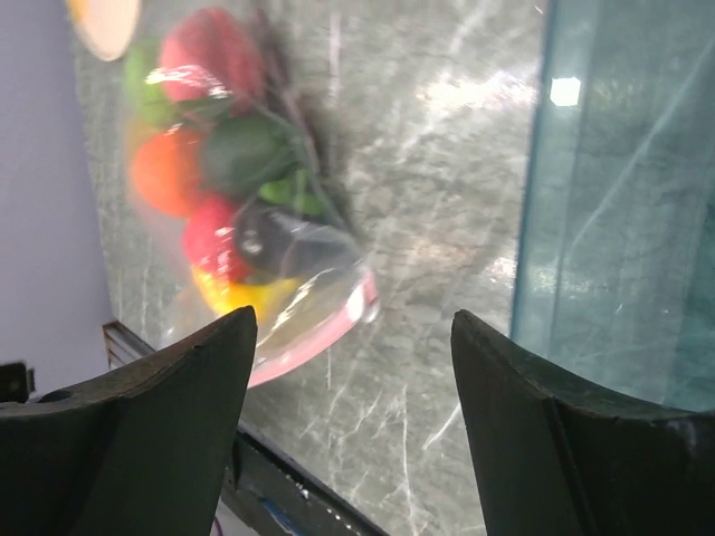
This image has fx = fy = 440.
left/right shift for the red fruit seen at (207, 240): Left: 11.7 centimeters
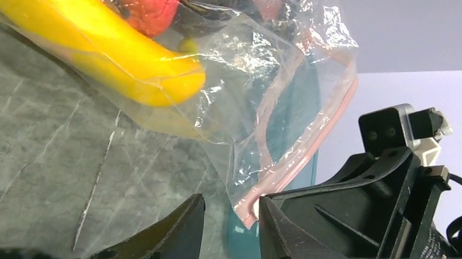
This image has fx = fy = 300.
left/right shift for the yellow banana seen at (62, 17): Left: 7.9 centimeters
